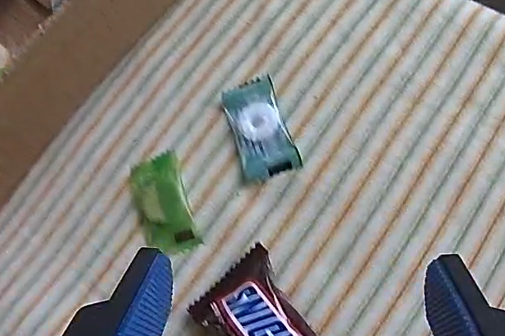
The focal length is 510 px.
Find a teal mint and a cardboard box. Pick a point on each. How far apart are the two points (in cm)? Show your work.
Teal mint: pixel (260, 129), depth ≈ 23.2 cm
Cardboard box: pixel (95, 71), depth ≈ 25.3 cm
Offset in the image plane ≈ 9.5 cm
Depth offset = 25.3 - 23.2 = 2.1 cm
Total distance = sqrt(offset in the image plane^2 + depth offset^2) = sqrt(9.5^2 + 2.1^2) = 9.7 cm
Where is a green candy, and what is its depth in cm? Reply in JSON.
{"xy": [164, 201], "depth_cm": 22.4}
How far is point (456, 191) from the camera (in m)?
0.211
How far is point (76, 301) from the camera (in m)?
0.213
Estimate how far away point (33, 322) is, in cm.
20.9
